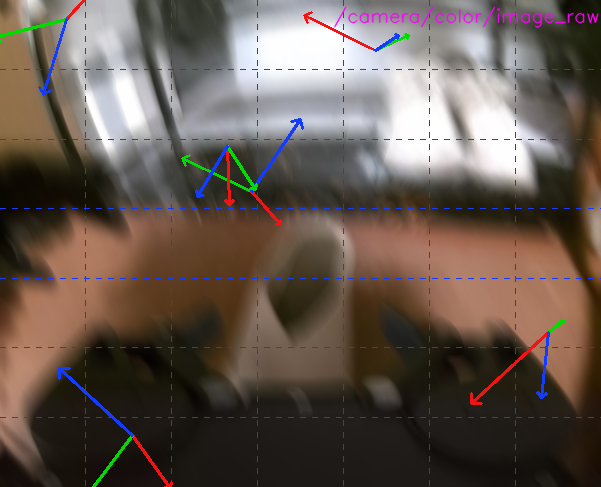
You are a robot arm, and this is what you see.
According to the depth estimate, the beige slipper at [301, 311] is 9.1 in from the camera.
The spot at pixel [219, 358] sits 8.5 in from the camera.
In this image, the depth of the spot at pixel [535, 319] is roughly 7.4 in.
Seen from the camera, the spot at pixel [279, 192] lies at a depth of 14.9 in.
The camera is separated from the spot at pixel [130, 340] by 3.0 in.
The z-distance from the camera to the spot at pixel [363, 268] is 10.5 in.
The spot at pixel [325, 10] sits 14.0 in from the camera.
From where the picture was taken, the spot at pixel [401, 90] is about 12.1 in away.
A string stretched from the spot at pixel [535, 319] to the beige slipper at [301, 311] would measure 8.8 in.
